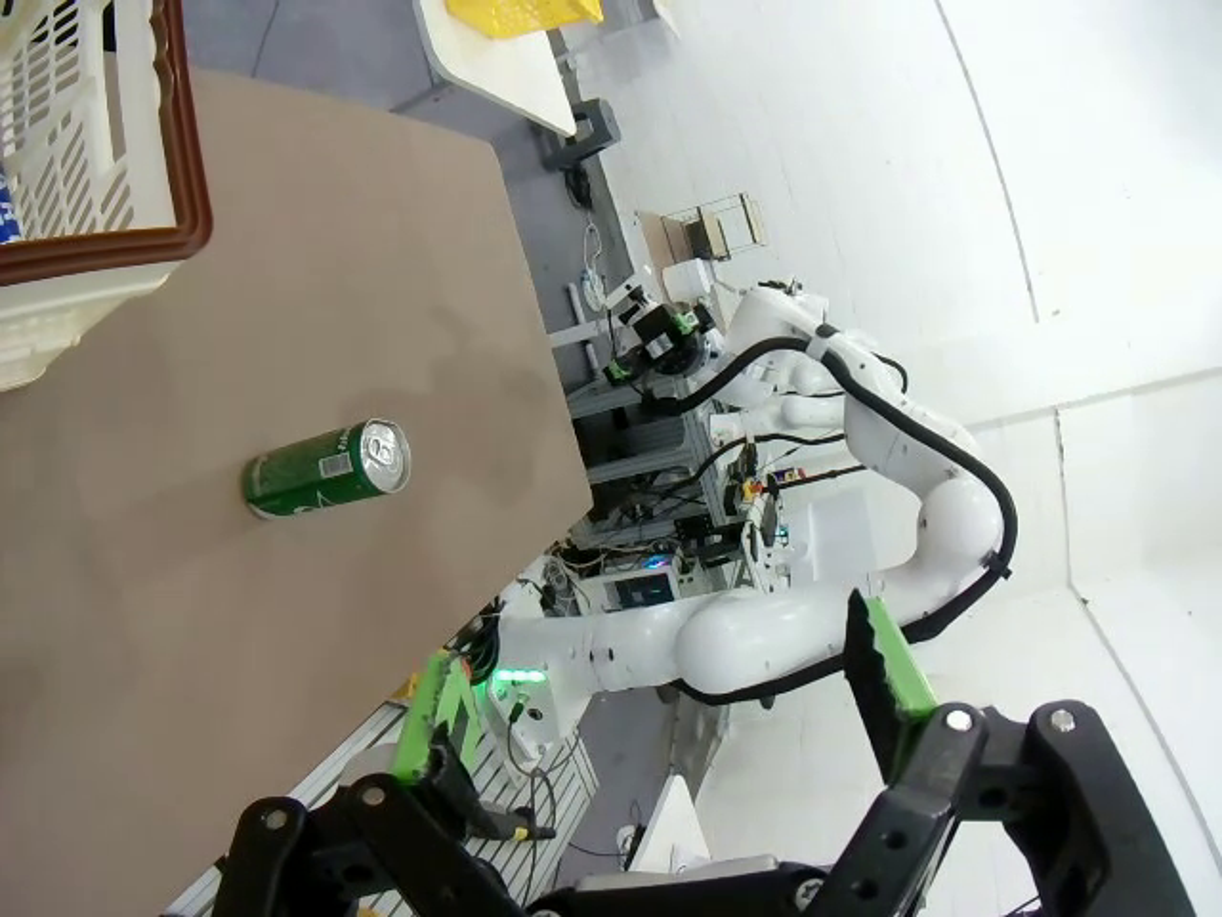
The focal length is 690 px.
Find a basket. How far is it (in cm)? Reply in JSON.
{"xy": [100, 144], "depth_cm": 25.4}
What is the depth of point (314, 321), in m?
0.586
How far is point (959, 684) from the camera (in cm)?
378.6
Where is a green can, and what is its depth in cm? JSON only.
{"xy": [354, 463], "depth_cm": 43.5}
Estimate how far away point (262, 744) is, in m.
0.439
